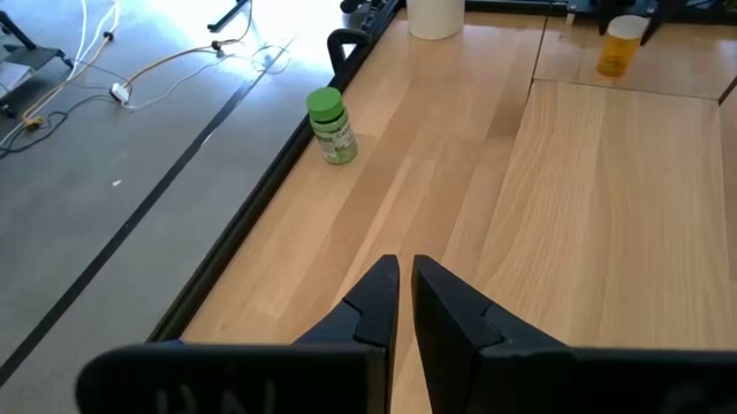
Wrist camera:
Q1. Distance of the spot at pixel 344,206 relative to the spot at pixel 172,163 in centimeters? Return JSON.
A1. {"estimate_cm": 168.9}

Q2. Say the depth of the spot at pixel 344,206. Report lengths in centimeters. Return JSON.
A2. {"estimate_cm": 47.6}

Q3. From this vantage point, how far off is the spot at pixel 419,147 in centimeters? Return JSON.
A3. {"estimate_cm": 51.1}

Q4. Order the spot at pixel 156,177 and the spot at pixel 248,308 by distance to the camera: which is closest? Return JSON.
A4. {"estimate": "spot at pixel 248,308"}

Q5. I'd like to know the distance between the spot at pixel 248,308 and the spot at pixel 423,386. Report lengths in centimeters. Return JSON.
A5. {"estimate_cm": 20.6}

